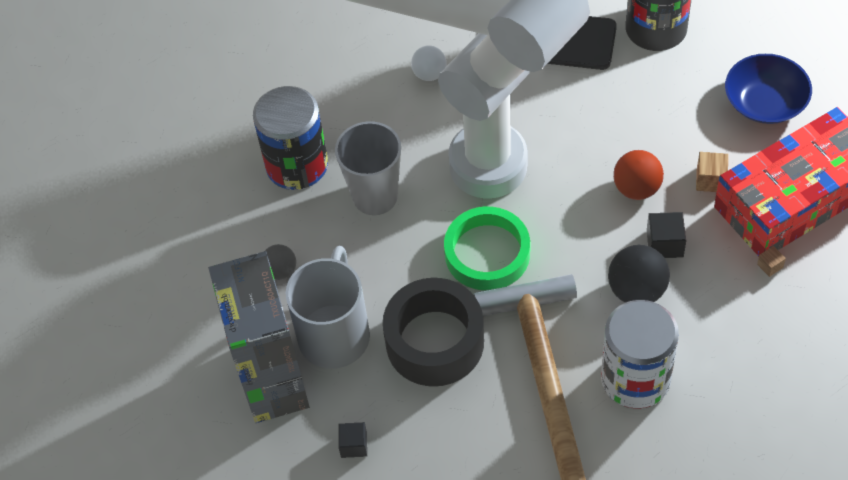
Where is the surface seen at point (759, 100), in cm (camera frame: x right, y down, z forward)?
(39.7, -16.5, 184.1)

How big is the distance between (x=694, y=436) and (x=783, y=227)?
10.01 inches

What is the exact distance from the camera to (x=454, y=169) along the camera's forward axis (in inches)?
70.09

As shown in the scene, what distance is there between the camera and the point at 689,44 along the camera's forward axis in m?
1.896

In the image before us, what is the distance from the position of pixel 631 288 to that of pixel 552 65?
0.355m

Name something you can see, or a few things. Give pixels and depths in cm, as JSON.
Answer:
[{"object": "mug", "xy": [325, 302], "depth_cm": 171.9}, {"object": "bowl", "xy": [768, 88], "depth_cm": 185.0}]

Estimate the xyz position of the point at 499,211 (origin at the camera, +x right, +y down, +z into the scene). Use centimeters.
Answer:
(8.5, -3.2, 175.6)

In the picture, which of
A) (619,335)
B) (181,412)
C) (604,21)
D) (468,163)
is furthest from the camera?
(604,21)

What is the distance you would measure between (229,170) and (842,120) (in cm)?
70.6

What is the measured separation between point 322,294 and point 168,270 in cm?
19.2

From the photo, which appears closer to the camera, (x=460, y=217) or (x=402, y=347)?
(x=402, y=347)

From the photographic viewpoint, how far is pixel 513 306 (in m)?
1.698

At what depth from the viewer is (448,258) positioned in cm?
172.7

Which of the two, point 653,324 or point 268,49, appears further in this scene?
point 268,49

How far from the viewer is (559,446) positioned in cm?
160.1

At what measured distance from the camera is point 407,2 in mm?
1573

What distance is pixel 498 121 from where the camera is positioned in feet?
5.580

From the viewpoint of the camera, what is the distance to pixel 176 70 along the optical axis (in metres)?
1.920
